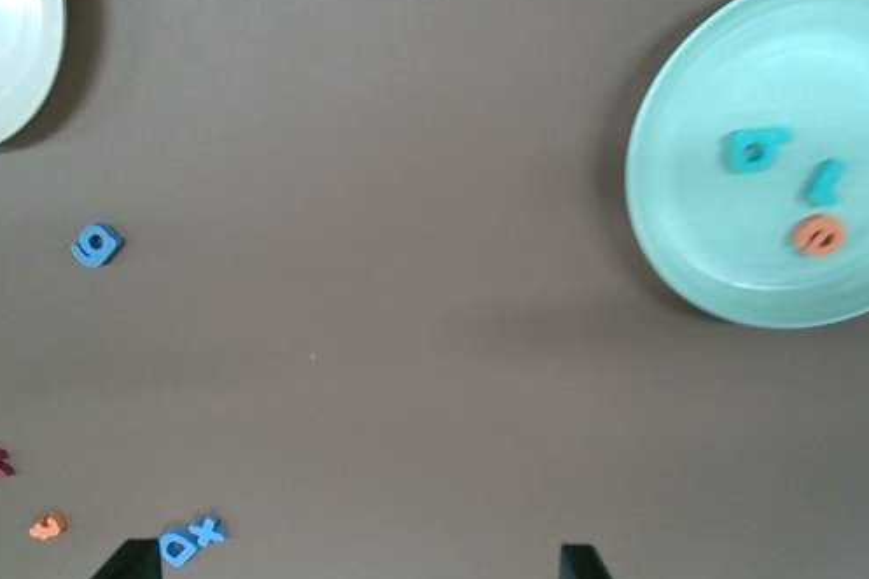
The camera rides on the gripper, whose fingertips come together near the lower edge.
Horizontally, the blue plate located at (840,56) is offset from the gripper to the right.
